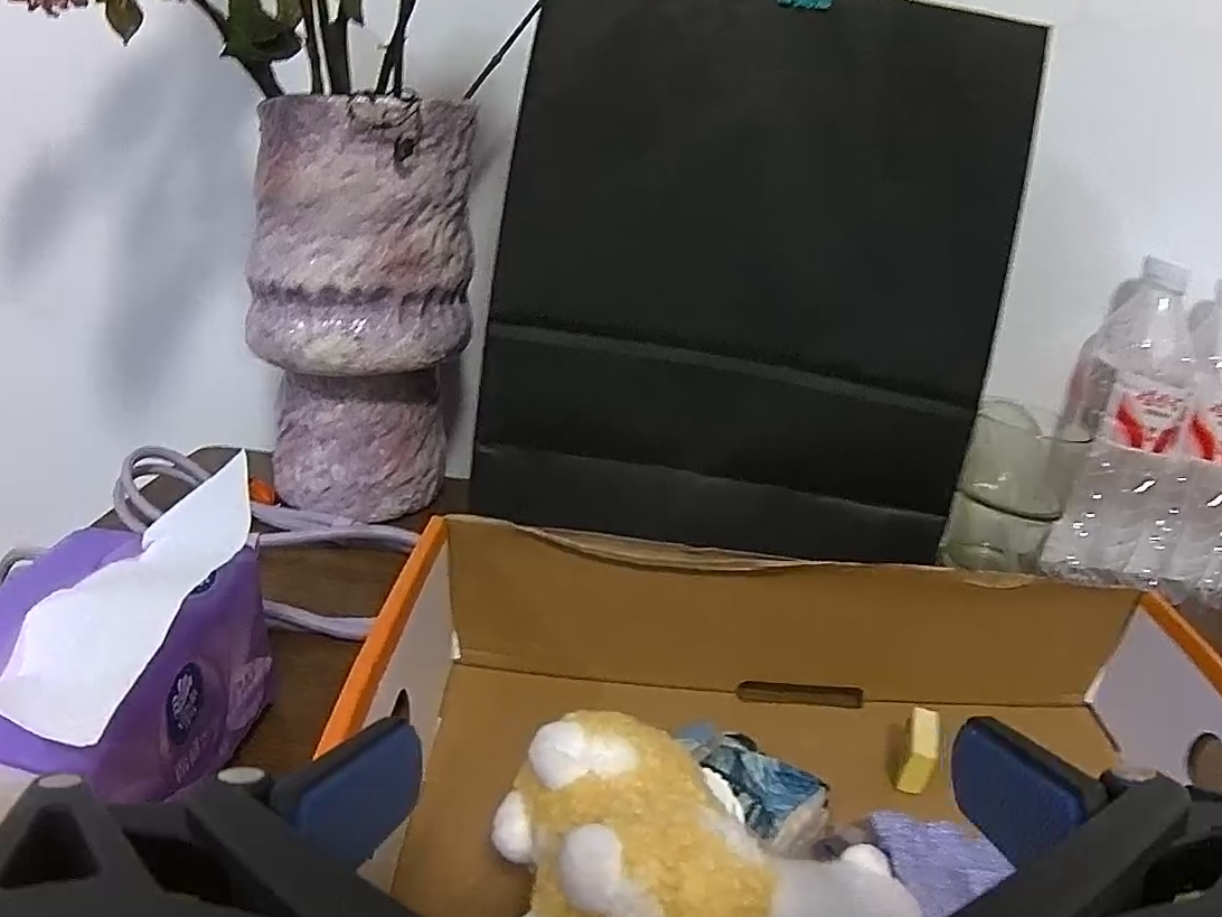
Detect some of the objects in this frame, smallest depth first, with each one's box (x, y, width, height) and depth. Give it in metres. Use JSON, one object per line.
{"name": "gray stone vase", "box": [246, 95, 228, 426], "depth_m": 0.383}
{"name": "clear plastic water bottle", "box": [1041, 258, 154, 325], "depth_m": 0.461}
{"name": "clear glass cup", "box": [939, 399, 152, 174], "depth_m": 0.489}

